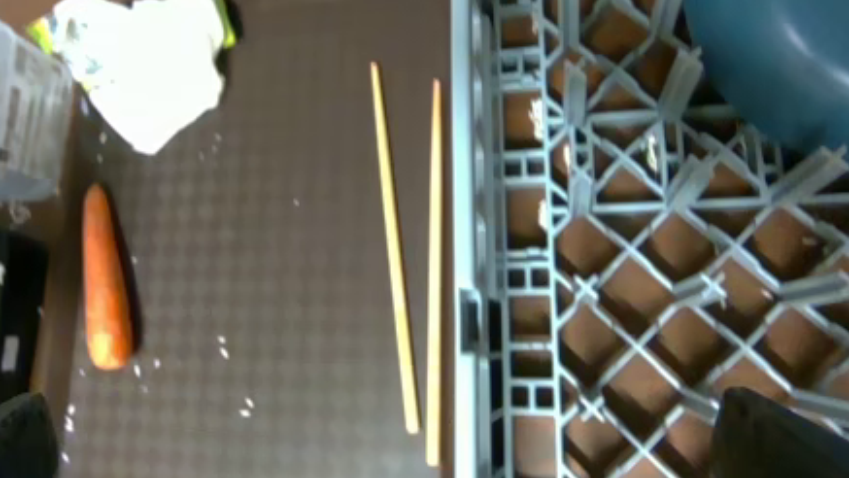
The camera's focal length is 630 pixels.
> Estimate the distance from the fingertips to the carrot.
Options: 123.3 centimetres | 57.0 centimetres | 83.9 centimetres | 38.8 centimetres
38.8 centimetres
